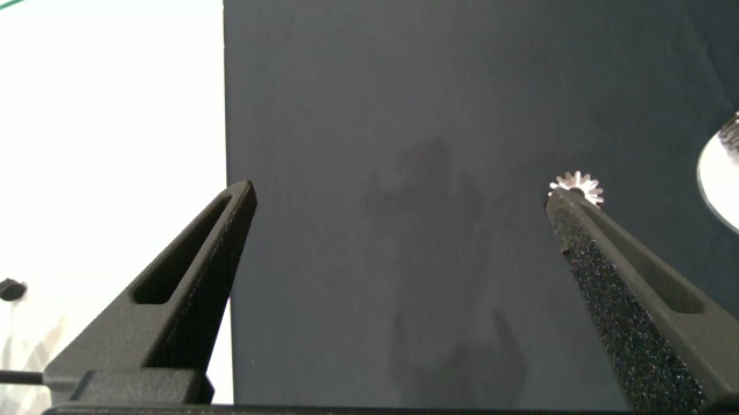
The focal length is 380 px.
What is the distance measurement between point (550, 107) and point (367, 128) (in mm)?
221

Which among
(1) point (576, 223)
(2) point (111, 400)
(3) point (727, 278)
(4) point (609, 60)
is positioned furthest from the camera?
(4) point (609, 60)

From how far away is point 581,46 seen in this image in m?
0.453

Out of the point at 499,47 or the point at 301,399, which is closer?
the point at 301,399

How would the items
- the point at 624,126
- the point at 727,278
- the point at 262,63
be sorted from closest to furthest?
the point at 727,278 < the point at 624,126 < the point at 262,63

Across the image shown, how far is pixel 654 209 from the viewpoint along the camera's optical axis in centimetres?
38.1

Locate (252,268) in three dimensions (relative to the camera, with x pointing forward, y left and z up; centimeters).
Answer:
(47.1, 14.6, -7.6)

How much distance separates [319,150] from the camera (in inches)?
19.56

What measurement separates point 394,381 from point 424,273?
0.117 metres

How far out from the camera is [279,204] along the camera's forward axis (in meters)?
0.488

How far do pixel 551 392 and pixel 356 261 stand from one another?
23.6cm

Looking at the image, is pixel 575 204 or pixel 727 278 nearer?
pixel 575 204

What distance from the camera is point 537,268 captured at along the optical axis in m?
0.391

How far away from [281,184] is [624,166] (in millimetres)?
399

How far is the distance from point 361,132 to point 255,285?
23.3 cm

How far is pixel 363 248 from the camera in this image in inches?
17.46

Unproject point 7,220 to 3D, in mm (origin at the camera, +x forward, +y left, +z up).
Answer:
(1290, 1242, -46)

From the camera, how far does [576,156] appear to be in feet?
1.362

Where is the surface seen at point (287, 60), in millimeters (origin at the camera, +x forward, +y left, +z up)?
(557, 121, 218)

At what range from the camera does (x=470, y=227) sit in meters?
0.421

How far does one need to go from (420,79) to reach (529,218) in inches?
8.86

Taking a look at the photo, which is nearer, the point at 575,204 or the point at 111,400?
the point at 111,400

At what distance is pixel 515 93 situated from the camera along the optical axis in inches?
17.91
